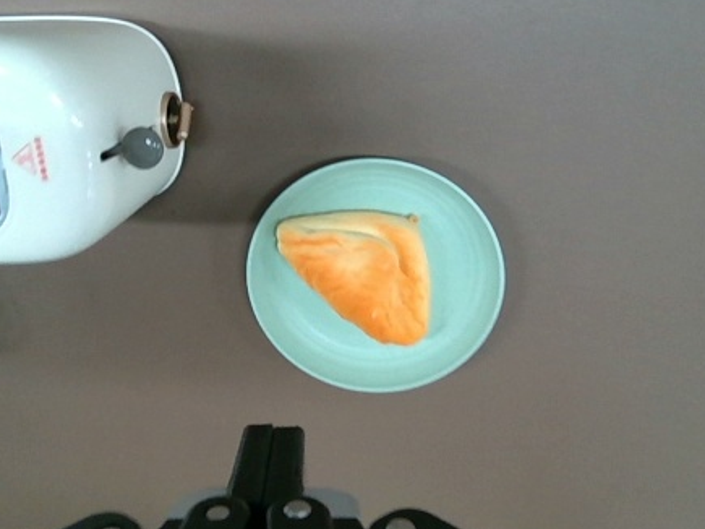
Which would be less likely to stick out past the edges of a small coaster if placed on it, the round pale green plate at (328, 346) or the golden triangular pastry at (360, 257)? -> the golden triangular pastry
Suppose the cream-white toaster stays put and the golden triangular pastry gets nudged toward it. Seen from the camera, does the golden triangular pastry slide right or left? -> left
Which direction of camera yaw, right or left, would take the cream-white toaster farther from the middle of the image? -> right
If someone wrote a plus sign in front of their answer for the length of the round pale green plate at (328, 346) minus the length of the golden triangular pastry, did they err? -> no
